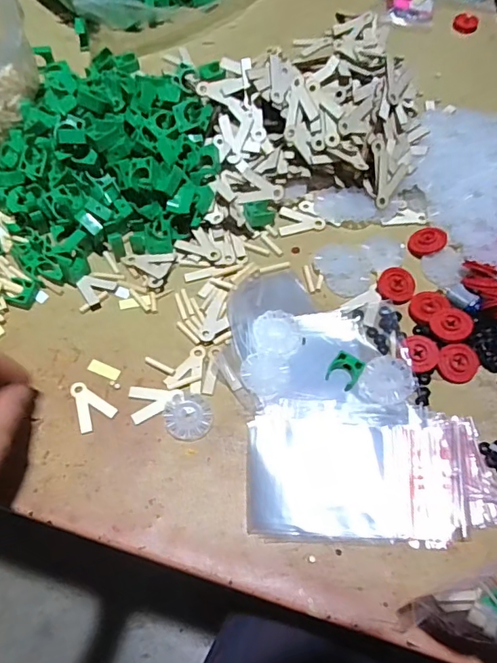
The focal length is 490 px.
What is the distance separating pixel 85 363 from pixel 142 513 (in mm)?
140

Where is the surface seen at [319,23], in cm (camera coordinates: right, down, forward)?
(8.3, -36.4, 67.0)

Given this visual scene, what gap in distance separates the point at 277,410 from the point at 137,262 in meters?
0.193

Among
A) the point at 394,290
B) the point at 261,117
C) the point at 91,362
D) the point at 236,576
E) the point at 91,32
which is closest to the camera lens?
the point at 236,576

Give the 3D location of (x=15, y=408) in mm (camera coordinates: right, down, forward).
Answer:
(-167, 57, 336)

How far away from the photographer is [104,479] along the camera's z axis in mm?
355

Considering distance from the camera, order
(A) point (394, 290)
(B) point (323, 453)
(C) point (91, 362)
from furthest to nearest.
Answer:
(A) point (394, 290)
(C) point (91, 362)
(B) point (323, 453)

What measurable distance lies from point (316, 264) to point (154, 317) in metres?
0.157

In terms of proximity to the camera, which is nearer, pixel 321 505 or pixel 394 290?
pixel 321 505

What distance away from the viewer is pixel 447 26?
66.3 centimetres

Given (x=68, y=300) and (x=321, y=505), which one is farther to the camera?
(x=68, y=300)

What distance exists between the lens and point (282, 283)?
45.5 centimetres

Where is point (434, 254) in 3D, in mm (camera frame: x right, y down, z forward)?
(170, -65, 482)

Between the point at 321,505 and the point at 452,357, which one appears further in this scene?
the point at 452,357

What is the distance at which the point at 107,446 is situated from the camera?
1.213 feet

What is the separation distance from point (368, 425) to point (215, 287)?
0.180m

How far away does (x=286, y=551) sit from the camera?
12.99 inches

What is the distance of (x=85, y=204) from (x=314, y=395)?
0.873 feet

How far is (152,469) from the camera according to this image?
14.21 inches

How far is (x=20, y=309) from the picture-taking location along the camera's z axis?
0.434 meters

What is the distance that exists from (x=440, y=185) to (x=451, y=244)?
0.188ft

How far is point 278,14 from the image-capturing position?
68.1cm

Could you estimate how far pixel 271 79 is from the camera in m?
0.504
